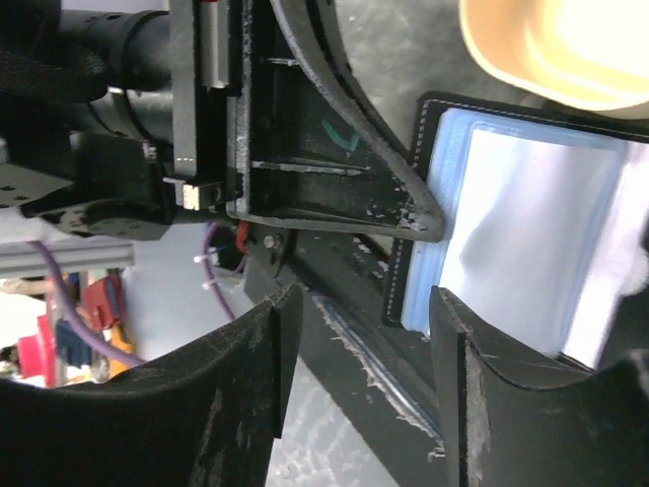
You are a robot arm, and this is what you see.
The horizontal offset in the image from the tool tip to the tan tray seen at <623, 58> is 10.3 centimeters to the right.
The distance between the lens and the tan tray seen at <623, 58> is 17.7 centimeters.
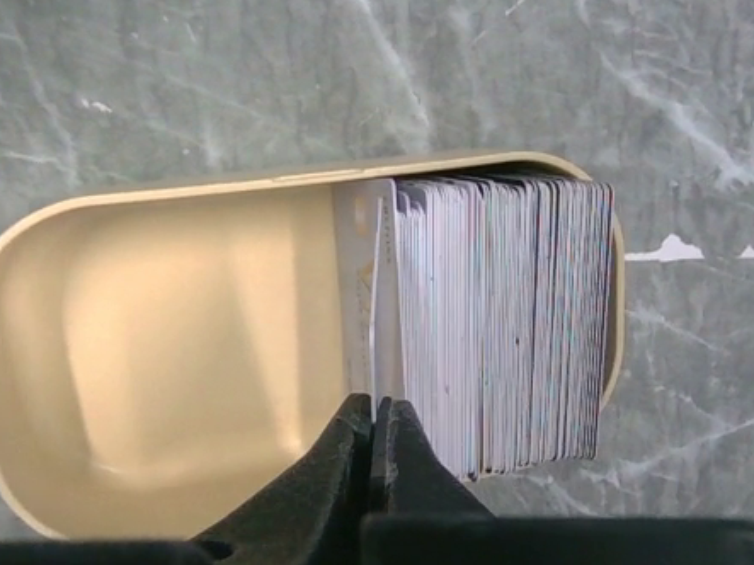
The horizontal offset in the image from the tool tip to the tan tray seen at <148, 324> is 7.6 centimeters to the left.
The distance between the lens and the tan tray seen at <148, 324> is 23.1 centimeters.
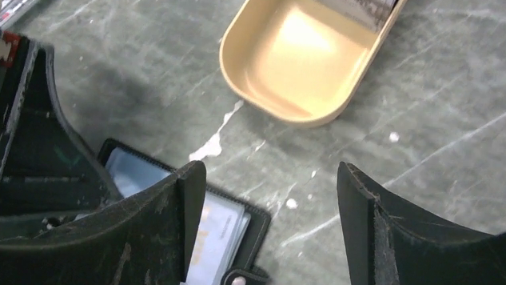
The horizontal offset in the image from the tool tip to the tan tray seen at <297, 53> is 1.7 centimeters to the right.
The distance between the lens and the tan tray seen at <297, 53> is 28.7 centimeters.
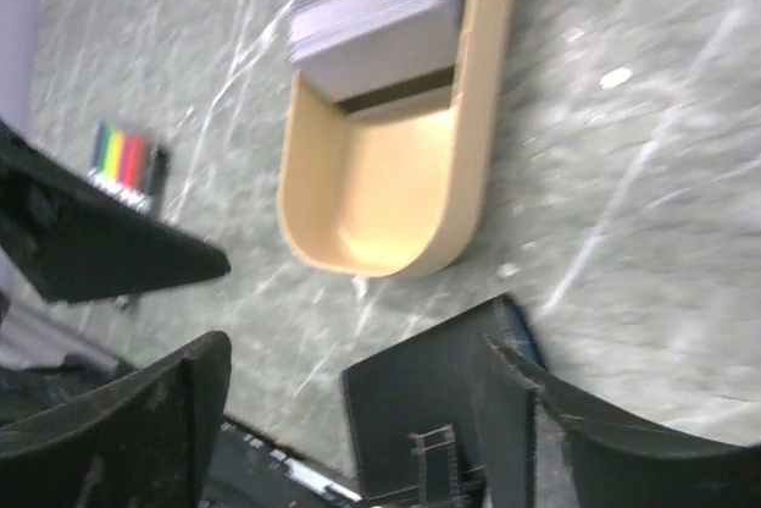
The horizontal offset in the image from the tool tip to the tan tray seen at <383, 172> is 1.3 centimeters to the right.
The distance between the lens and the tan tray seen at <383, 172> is 29.3 centimeters.
